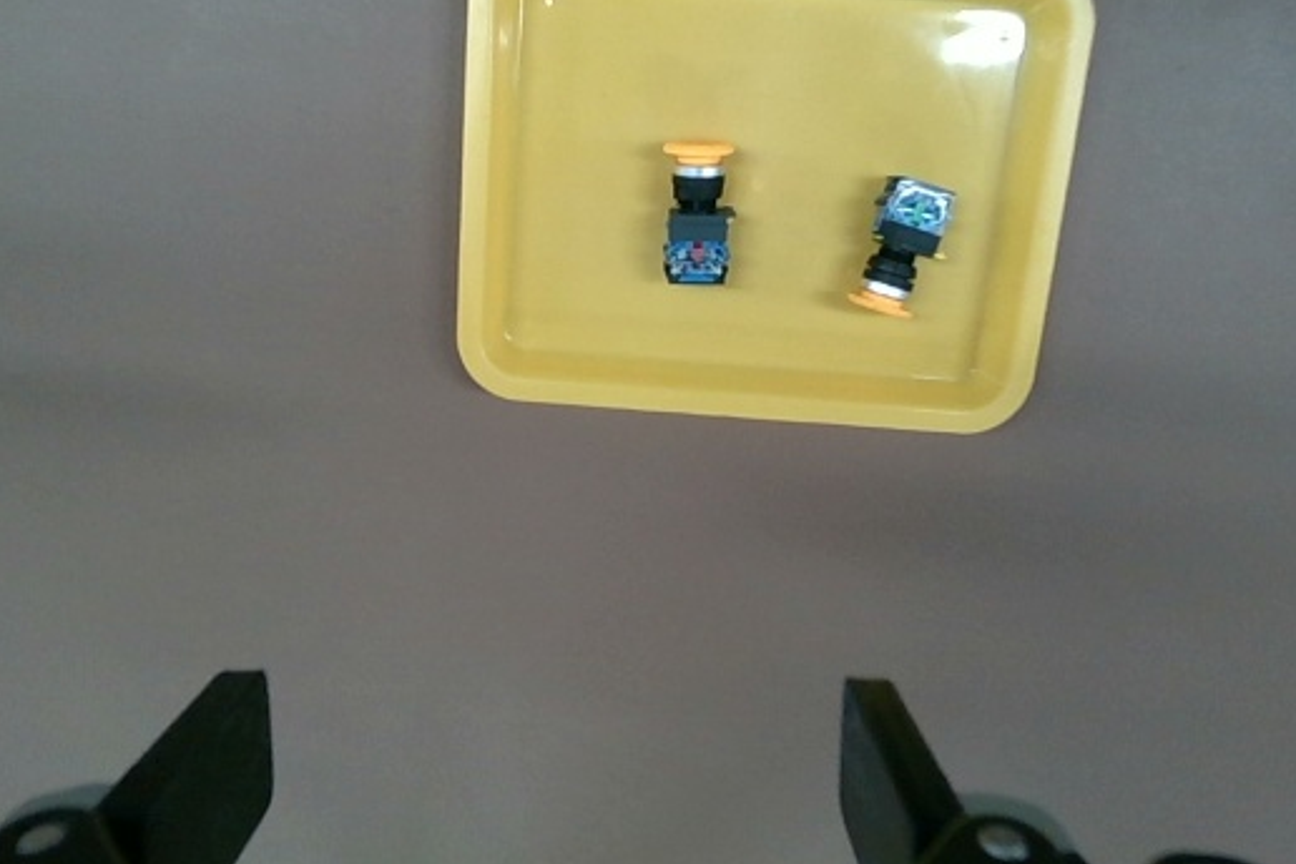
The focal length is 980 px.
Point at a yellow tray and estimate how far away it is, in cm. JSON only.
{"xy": [855, 64], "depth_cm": 54.7}
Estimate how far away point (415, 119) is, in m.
0.557
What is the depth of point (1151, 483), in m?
0.598
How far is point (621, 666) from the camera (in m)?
0.634
